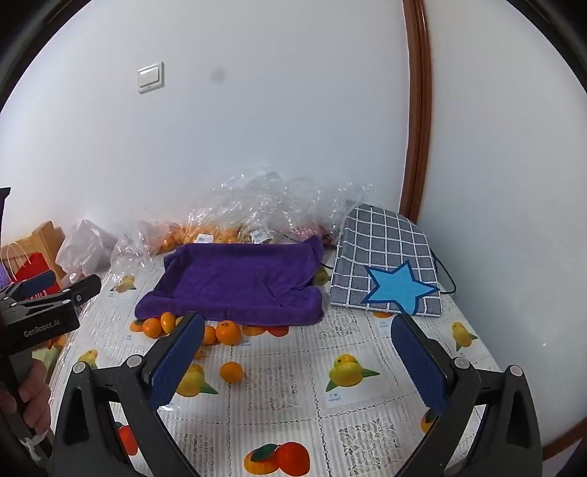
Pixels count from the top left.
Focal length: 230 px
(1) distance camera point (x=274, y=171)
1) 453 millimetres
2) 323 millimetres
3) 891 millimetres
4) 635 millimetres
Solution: 4)
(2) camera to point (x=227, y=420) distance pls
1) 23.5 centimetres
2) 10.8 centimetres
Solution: 1)
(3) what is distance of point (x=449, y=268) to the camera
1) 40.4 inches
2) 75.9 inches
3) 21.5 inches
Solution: 3)
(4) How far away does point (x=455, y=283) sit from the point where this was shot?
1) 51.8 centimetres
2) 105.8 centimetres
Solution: 1)
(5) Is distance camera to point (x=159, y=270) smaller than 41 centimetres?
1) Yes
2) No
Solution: 2)
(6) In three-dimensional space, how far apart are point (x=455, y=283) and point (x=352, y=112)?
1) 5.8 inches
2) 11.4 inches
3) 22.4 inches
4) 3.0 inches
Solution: 3)
